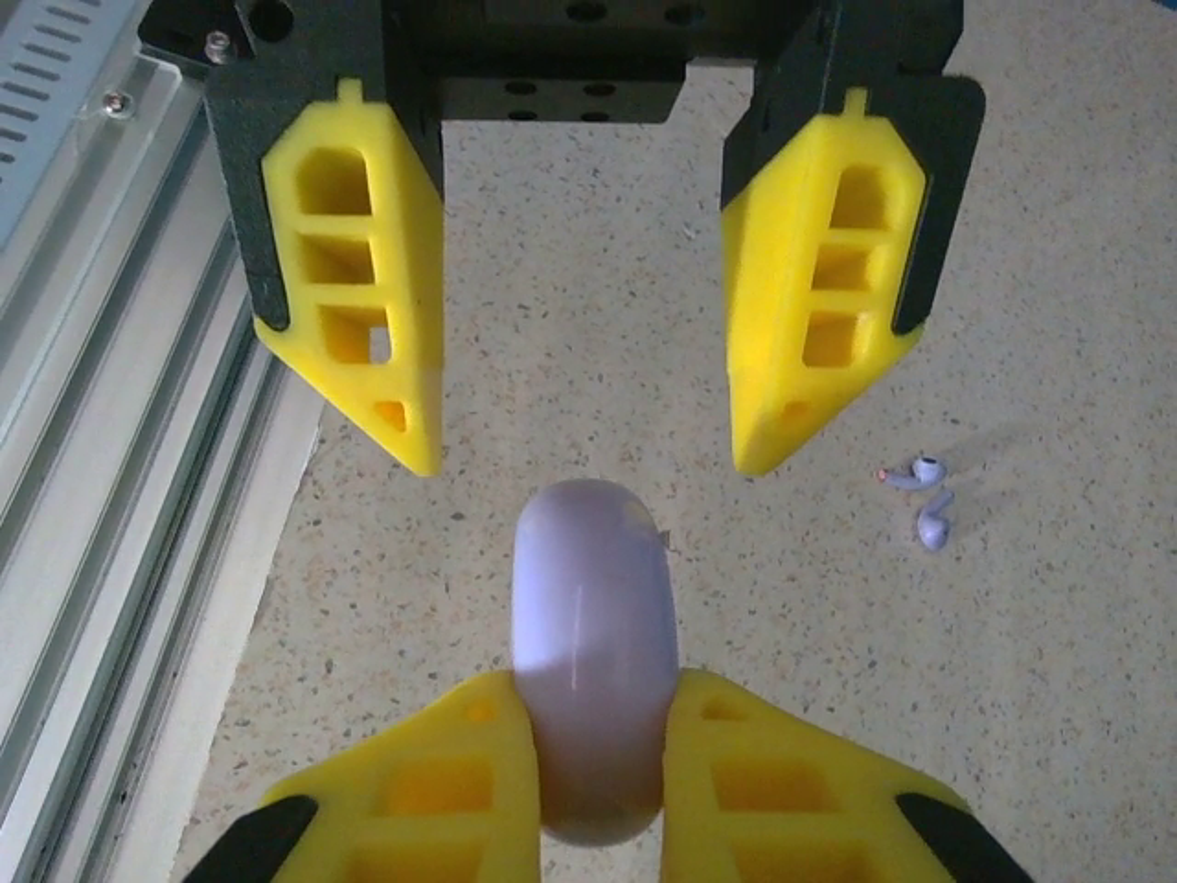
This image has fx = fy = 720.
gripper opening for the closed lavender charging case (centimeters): 1.9
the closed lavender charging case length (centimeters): 4.5
